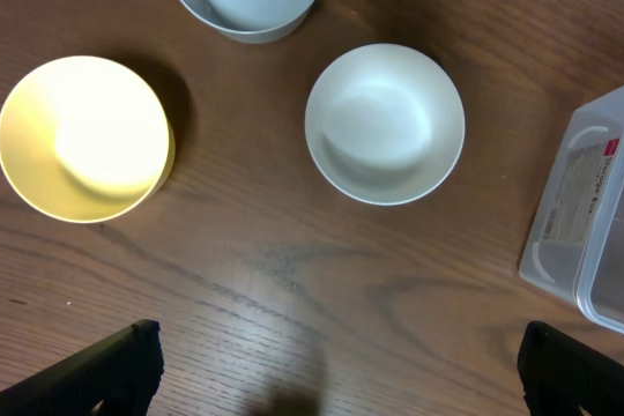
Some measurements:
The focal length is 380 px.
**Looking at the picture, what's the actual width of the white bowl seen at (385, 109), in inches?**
I'd estimate 4.7 inches.

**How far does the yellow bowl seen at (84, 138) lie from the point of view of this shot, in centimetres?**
Its depth is about 30.6 centimetres.

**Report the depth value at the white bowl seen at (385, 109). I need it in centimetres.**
32.1 centimetres from the camera.

